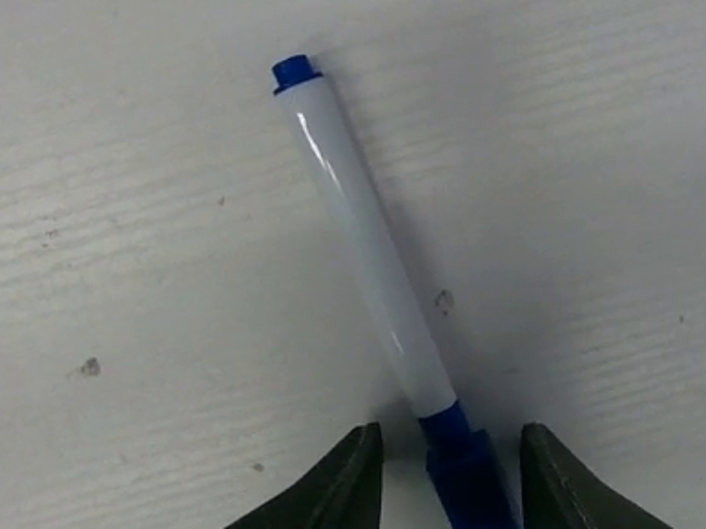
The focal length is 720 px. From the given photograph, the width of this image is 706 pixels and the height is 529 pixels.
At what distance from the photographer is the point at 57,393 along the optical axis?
0.16 m

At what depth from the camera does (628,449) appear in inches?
5.57

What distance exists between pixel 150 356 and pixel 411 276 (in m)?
0.06

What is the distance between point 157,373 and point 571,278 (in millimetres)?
86

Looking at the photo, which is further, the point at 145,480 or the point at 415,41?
the point at 145,480

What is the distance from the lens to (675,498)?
14.2cm

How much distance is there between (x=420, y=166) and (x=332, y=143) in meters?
0.02

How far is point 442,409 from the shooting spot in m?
0.14

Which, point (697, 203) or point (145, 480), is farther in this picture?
point (145, 480)

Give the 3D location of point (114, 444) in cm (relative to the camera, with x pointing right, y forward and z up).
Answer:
(-5.0, 15.7, -3.8)

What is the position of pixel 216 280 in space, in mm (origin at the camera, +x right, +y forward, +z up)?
(-26, 146, -3)

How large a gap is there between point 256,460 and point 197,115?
7.1 centimetres

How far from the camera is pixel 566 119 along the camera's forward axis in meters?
0.13

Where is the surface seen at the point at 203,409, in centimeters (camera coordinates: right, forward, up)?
(-3.0, 15.2, -3.0)

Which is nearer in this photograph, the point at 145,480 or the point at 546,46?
the point at 546,46

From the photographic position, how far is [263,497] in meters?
0.15

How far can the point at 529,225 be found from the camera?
13.4cm

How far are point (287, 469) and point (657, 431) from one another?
0.08 m

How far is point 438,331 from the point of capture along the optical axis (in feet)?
0.46

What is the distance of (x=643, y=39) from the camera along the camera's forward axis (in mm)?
125

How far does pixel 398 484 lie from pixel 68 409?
0.07m
